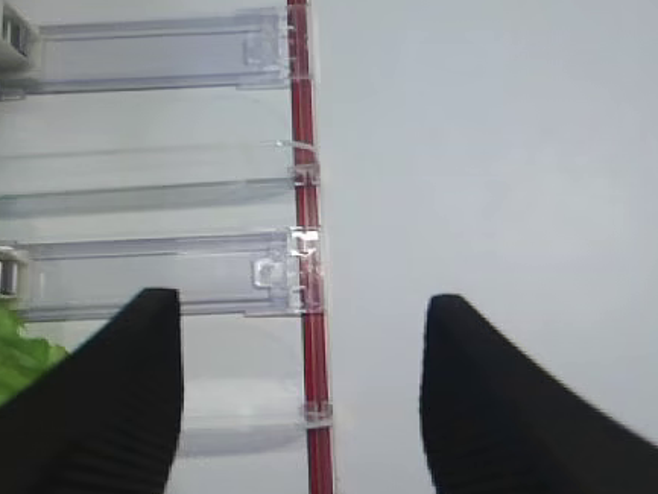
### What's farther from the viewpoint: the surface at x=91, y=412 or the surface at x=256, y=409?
The surface at x=256, y=409

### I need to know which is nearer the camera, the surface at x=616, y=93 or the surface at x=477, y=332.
The surface at x=477, y=332

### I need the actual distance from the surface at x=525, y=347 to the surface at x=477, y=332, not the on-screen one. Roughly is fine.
24 centimetres

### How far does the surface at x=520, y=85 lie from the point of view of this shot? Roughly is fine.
36 centimetres

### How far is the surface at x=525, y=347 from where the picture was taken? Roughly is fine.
33 centimetres

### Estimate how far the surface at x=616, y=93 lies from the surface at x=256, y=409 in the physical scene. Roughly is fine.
22 centimetres

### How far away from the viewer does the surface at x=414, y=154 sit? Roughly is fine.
35 centimetres

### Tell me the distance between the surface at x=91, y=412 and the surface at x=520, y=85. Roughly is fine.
31 centimetres

